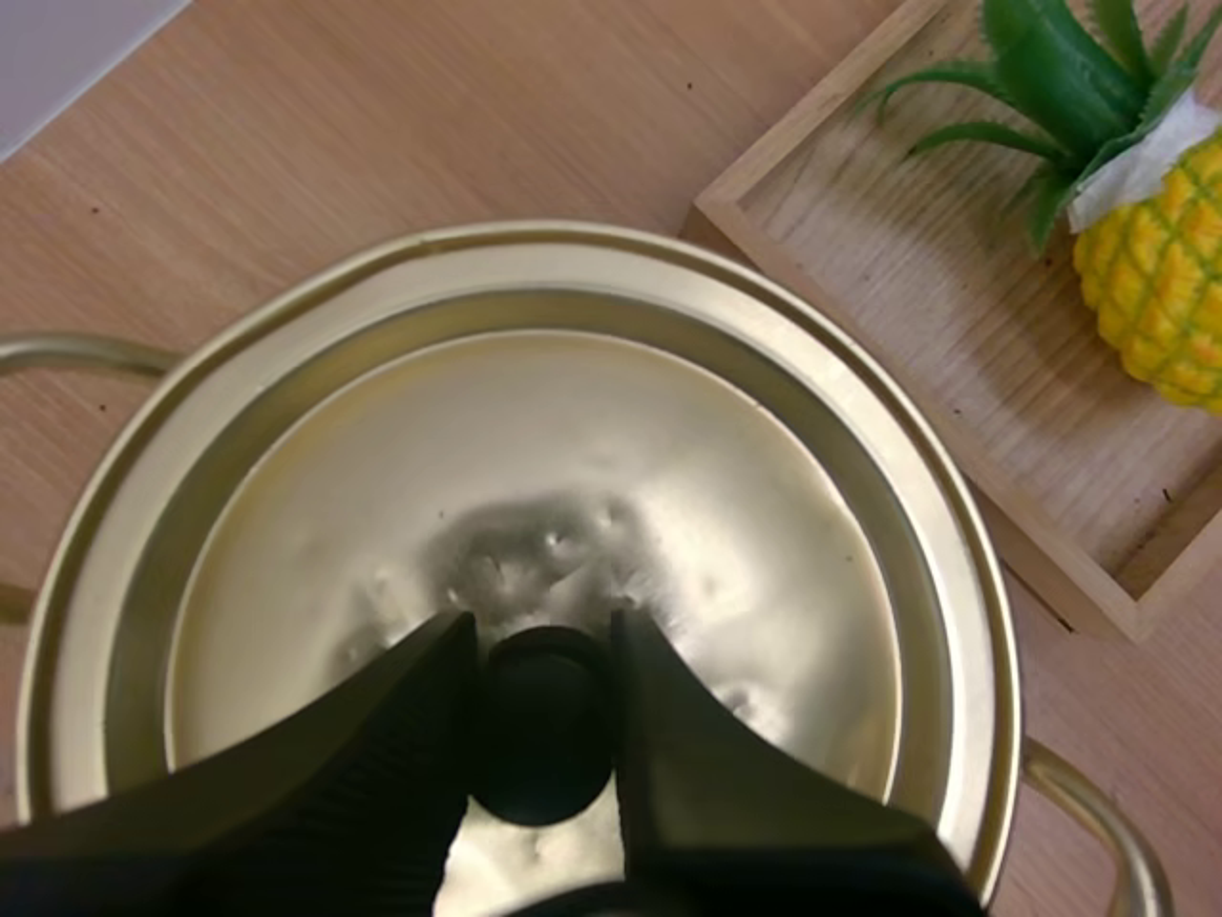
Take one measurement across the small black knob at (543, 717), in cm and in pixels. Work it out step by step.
Real size ~ 3.1 cm
Edge pixels: (543, 627), (543, 826)
Size in the image = 826 - 627 = 199 px
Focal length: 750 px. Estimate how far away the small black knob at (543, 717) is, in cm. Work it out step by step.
Depth = focal length * real size / size in the image = 750 * 3.1 / 199 = 11.7 cm
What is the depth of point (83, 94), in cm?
20.9
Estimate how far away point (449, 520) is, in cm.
14.2
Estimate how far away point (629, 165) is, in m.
0.216
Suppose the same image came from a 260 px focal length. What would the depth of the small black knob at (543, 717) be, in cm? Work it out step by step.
Depth = focal length * real size / size in the image = 260 * 3.1 / 199 = 4.1 cm
